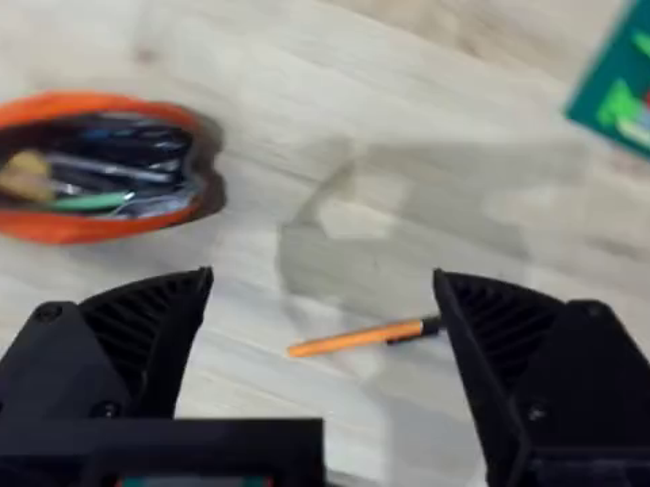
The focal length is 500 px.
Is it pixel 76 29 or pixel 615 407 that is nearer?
pixel 615 407

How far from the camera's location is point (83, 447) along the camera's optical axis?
0.326 ft

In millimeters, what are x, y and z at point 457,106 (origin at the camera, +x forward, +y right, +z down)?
(386, 103, -107)

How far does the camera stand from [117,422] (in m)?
0.104

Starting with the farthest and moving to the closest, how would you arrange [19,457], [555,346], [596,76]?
[596,76] > [555,346] > [19,457]

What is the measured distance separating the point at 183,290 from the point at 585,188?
13.54 inches

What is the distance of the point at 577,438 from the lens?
105mm

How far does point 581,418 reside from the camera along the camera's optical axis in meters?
0.109

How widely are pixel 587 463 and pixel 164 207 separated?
1.043 ft

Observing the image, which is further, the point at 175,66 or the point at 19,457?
the point at 175,66

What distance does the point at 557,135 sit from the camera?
0.387 metres

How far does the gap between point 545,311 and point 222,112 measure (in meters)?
0.313

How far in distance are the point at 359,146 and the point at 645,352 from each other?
289 mm

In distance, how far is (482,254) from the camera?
0.404 meters

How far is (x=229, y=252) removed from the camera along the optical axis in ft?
1.356

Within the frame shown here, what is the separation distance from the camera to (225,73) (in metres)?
0.390

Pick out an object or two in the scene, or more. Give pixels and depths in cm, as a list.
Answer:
- bag [54,161]: 37.0 cm
- orange pen [367,336]: 41.0 cm

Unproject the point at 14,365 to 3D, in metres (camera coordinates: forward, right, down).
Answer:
(0.124, -0.078, 0.031)
